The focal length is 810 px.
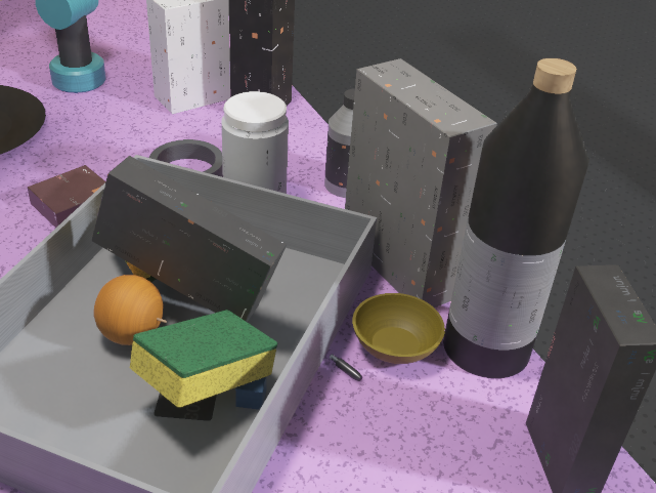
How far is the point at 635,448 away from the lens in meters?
1.525

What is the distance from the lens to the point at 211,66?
118.0 cm

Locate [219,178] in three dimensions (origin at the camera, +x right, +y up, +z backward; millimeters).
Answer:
(-124, 77, -926)

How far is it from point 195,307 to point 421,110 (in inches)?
12.22

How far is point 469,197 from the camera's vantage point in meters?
0.809

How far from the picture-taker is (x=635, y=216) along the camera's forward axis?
2.115 metres

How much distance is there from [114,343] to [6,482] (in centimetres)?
17.9

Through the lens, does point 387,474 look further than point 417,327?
No

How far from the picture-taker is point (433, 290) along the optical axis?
86.7 centimetres

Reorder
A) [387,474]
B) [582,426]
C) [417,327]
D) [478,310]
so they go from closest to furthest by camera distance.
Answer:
[582,426]
[387,474]
[478,310]
[417,327]

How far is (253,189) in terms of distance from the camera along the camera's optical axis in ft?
3.008

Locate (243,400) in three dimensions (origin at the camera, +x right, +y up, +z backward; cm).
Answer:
(-7.9, -14.2, -75.0)

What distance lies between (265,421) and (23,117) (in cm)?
68.7

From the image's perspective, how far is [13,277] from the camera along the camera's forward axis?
781 millimetres

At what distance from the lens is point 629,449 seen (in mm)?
1522

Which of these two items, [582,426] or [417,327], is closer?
[582,426]

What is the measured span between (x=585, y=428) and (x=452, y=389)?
174 mm
